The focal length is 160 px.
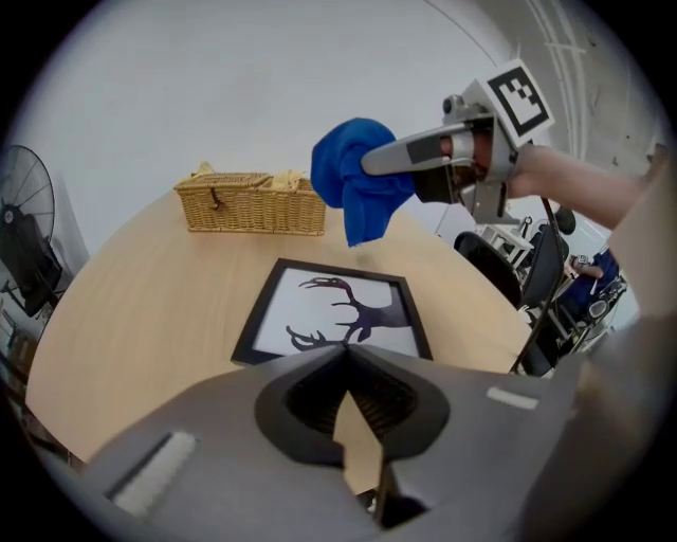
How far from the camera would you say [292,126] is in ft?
1.962

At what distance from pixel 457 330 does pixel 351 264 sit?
19.6 cm

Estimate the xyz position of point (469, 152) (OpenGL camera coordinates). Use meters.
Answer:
(0.112, 0.102, -0.097)

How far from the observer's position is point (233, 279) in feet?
0.645

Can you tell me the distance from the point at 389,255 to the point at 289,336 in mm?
244

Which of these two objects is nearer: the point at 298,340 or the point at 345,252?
the point at 298,340

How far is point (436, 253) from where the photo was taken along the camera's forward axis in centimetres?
36.8

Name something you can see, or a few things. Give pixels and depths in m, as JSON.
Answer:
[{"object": "blue wad", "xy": [354, 183], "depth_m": 0.156}]

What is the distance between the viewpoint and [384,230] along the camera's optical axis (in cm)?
18.0

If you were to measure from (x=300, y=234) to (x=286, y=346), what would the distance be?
0.748ft

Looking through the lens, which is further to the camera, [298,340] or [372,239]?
[372,239]

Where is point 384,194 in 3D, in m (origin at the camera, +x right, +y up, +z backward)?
(0.048, 0.083, -0.161)

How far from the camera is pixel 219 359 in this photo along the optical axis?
120mm

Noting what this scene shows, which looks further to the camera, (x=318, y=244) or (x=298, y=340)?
(x=318, y=244)

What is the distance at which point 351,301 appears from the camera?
0.199 meters

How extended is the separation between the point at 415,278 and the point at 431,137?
0.722ft

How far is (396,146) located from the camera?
116 mm

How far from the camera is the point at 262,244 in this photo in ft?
0.889
